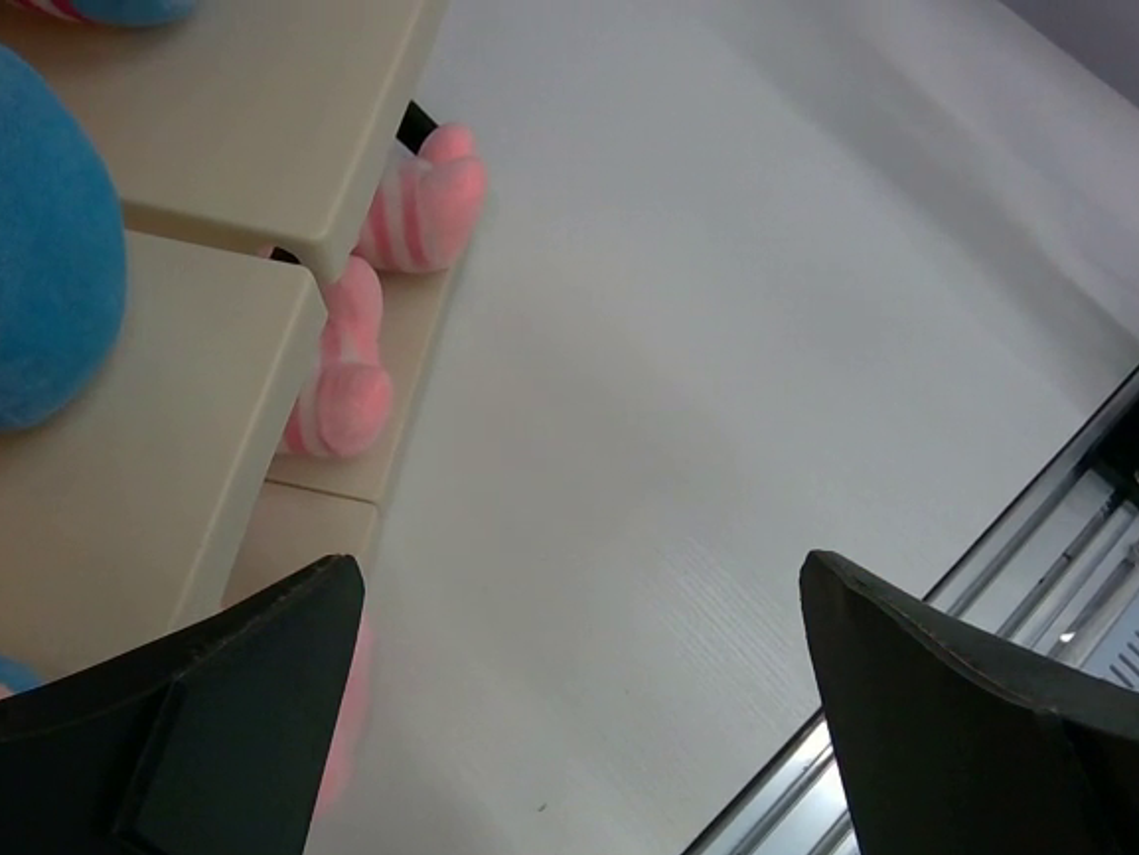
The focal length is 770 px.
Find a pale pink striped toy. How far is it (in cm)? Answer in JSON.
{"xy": [429, 202], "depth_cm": 41.6}
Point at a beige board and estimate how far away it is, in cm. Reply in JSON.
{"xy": [85, 532], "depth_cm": 19.5}
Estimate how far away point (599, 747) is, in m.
0.414
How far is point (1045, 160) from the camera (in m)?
0.648
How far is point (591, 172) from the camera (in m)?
0.568
